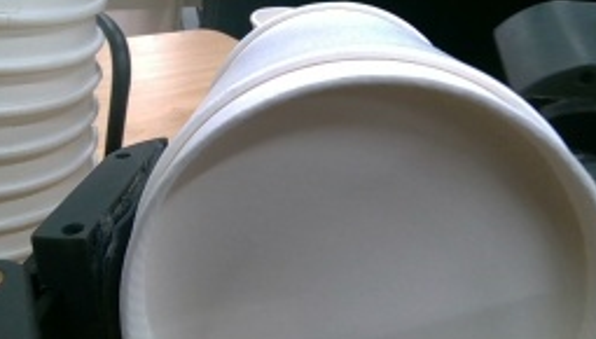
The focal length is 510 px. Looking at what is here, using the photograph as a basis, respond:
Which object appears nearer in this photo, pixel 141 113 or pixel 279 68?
pixel 279 68

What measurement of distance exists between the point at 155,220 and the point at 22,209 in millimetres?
124

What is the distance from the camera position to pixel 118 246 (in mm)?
78

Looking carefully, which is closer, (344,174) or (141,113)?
(344,174)

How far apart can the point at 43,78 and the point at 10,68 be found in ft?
0.040

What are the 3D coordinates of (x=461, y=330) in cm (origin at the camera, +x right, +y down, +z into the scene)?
(2.5, 2.4, 7.6)

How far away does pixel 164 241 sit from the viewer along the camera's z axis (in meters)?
0.074

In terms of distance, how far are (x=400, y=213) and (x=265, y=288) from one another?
2.3cm

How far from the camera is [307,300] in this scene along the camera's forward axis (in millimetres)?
76

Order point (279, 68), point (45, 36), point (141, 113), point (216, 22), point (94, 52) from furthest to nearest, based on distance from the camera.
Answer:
point (216, 22) > point (141, 113) > point (94, 52) > point (45, 36) > point (279, 68)

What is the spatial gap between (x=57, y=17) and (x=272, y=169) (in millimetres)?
113

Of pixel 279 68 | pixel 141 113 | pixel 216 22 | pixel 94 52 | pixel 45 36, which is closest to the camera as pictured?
pixel 279 68

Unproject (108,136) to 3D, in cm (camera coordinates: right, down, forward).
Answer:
(-7.4, -1.3, 19.7)

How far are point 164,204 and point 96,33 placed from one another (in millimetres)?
128

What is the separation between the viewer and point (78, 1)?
15.6 cm

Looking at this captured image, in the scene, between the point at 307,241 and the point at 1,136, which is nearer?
the point at 307,241

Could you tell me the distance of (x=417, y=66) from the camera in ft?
0.221

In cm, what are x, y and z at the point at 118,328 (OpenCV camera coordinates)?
(-2.8, 2.5, 7.9)

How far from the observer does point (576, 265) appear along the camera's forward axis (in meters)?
0.074

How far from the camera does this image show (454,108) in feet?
0.220

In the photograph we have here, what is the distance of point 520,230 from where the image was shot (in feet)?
0.238

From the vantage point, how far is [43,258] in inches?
2.83
